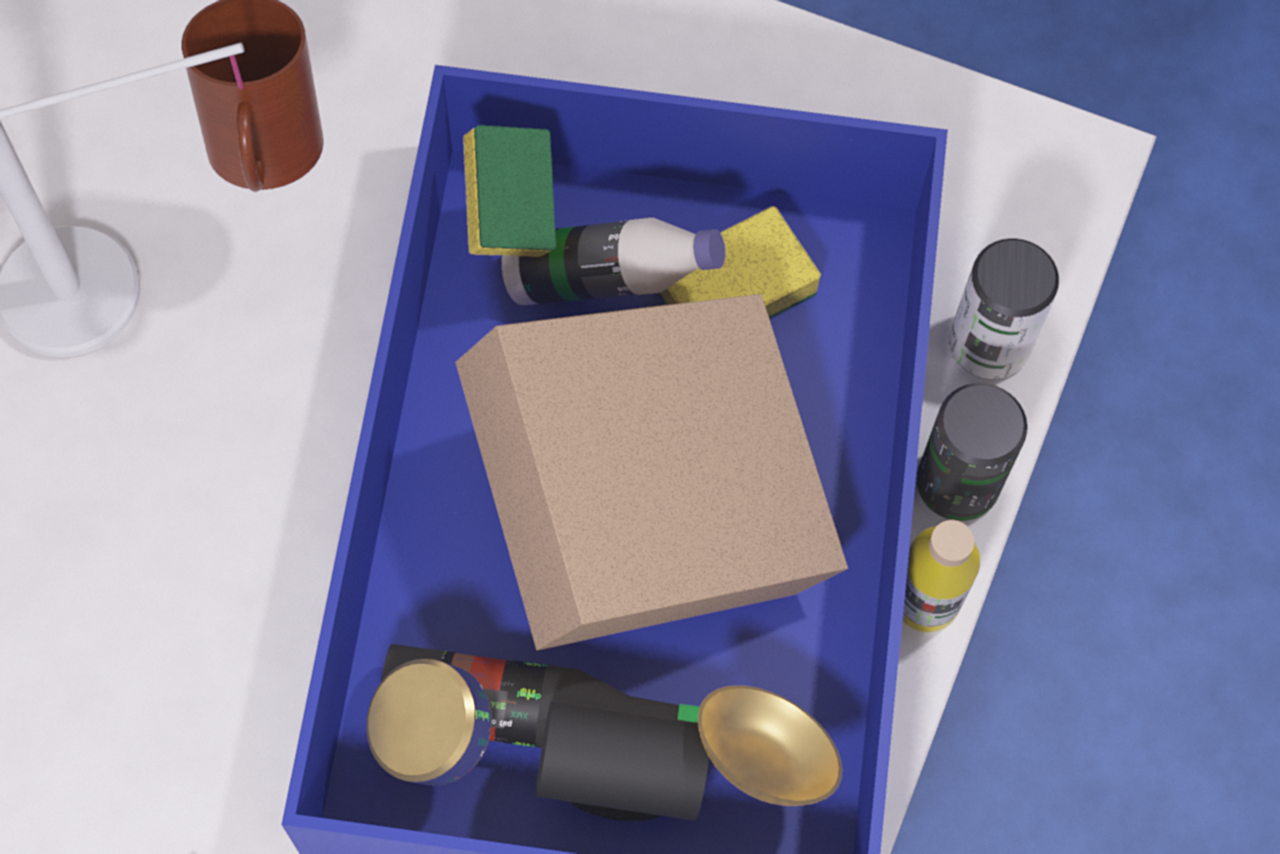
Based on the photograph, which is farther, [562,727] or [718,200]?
[718,200]

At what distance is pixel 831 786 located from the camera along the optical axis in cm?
148.7

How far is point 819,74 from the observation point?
1826 millimetres

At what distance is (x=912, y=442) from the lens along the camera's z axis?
156.8 cm

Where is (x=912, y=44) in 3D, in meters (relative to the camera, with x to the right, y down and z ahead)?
(0.322, -0.452, 2.567)

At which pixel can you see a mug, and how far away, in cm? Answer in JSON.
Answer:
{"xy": [258, 114], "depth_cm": 153.0}

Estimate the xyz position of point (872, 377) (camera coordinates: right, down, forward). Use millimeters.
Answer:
(184, -39, 1715)

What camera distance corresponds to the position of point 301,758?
4.822ft

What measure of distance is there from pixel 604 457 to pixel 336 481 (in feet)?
0.868

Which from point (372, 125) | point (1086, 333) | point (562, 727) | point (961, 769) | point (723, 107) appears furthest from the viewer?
point (1086, 333)

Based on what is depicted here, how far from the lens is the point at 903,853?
219.4cm

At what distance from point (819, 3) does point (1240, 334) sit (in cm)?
62.9

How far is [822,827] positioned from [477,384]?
1.335ft

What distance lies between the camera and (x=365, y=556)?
1611 mm

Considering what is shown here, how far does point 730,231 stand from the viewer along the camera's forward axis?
5.657 ft

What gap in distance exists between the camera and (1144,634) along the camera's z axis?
228.9 centimetres

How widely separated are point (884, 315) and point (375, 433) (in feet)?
1.406

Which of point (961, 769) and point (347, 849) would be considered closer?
point (347, 849)
